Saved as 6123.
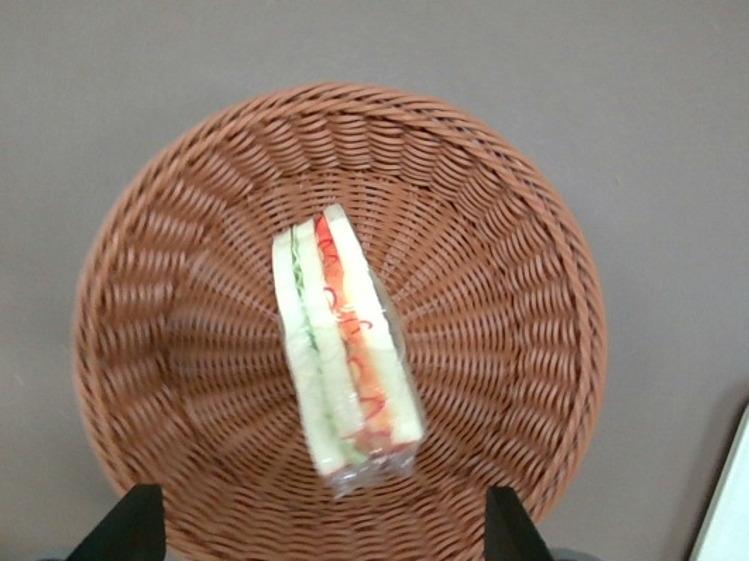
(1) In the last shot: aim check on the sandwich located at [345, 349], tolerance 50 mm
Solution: yes
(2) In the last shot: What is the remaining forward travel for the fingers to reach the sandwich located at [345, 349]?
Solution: 92 mm
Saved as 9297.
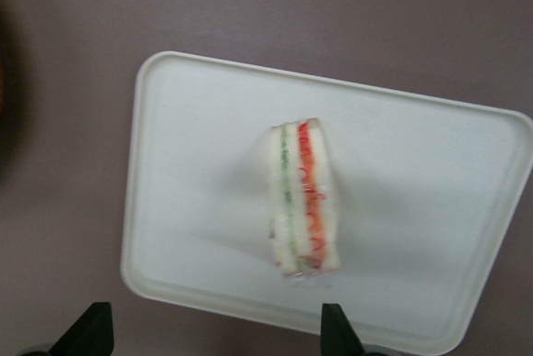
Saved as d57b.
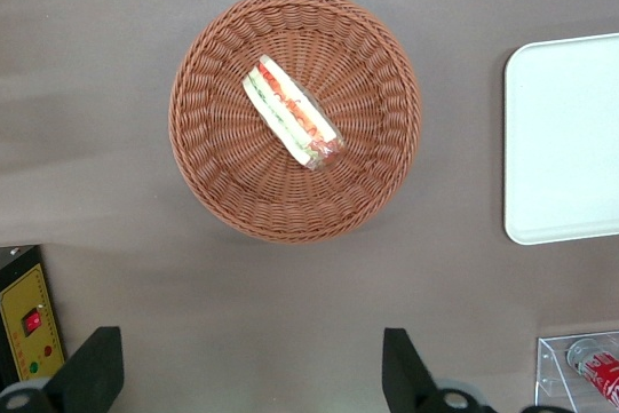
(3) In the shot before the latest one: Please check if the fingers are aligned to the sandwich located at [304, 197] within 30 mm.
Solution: no
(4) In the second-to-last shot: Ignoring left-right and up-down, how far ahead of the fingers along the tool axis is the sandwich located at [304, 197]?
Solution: 155 mm
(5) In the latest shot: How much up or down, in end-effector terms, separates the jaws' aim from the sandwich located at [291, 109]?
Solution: 88 mm up
